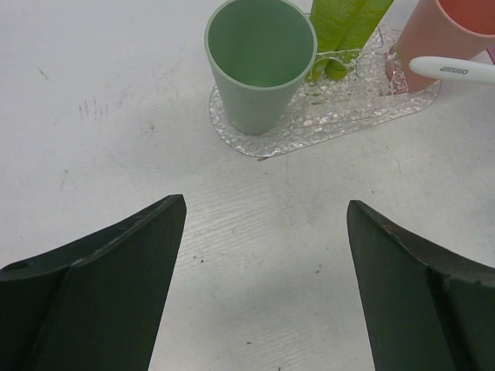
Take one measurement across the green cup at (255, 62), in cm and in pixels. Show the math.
Physical size ~ 8.5 cm
Endpoints: (213, 76), (316, 43)
Size in the image = sqrt((316 - 213)**2 + (76 - 43)**2) = 108 px
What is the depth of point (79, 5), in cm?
39.4
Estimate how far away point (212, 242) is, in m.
0.347
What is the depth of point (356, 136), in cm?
39.6
